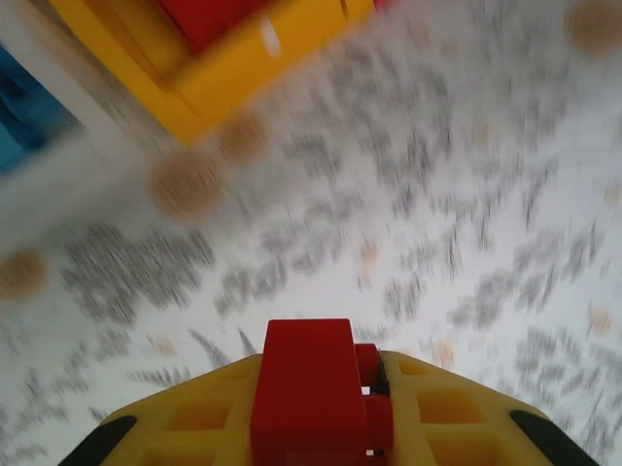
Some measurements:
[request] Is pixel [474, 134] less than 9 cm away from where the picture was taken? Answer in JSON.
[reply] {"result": false}
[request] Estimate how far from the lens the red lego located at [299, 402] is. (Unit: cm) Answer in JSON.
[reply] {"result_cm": 6.4}
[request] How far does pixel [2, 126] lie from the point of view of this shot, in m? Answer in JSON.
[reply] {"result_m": 0.178}
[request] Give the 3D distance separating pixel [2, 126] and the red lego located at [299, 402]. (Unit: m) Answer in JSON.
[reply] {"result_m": 0.201}
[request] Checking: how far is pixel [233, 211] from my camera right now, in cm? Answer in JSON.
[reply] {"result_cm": 21.6}
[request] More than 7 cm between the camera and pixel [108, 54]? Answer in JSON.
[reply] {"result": true}
